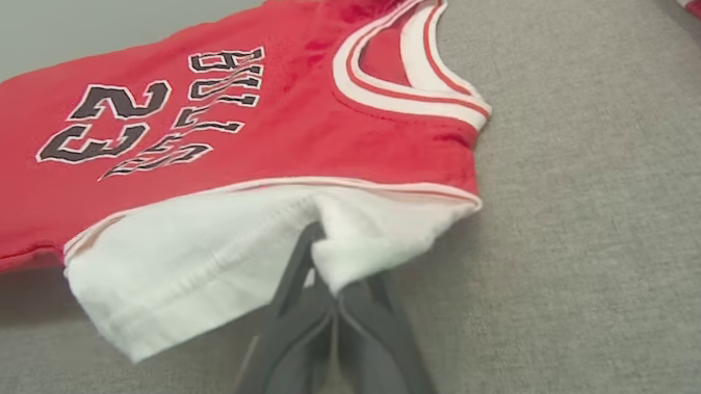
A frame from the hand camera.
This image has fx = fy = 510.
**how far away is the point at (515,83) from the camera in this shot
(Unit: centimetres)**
27.4 cm

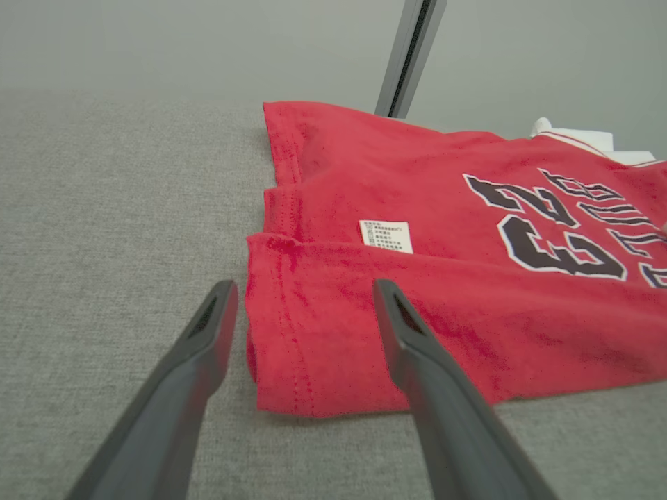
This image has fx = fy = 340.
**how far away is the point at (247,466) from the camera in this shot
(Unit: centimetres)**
10.6 cm

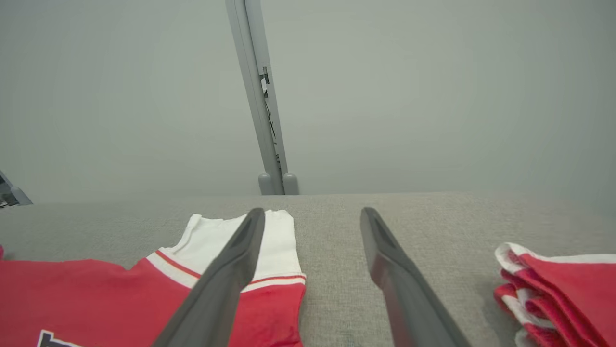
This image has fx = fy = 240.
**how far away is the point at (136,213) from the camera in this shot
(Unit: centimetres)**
33.2 cm

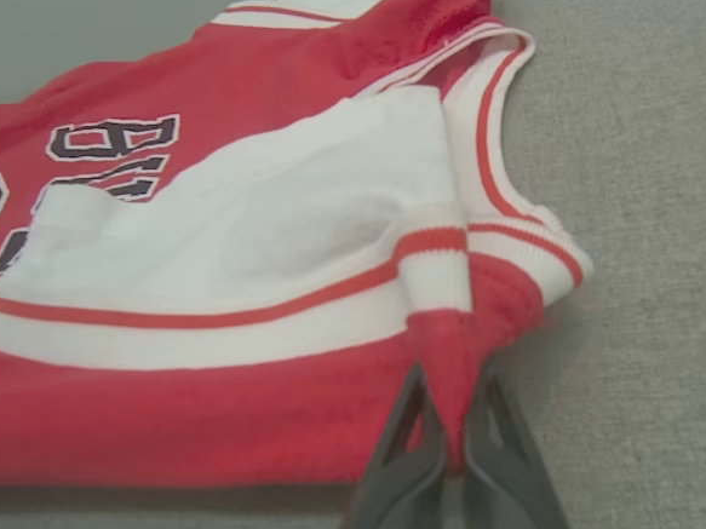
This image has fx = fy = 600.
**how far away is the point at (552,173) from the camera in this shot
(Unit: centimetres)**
16.9 cm

